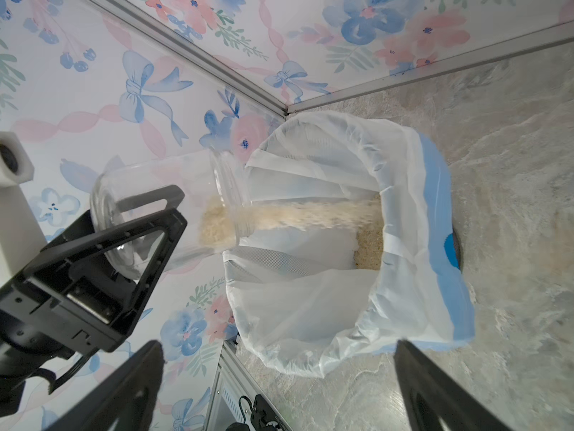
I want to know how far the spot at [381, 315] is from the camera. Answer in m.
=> The spot at [381, 315] is at a depth of 0.161m.
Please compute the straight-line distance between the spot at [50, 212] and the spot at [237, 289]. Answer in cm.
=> The actual distance between the spot at [50, 212] and the spot at [237, 289] is close to 45.7cm.
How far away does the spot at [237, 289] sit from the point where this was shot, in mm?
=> From the viewpoint of this photo, the spot at [237, 289] is 297mm away.
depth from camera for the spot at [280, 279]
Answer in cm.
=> From the viewpoint of this photo, the spot at [280, 279] is 34.4cm away.
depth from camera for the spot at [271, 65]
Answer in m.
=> The distance between the lens and the spot at [271, 65] is 0.596m.
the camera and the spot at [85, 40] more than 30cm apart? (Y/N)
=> Y
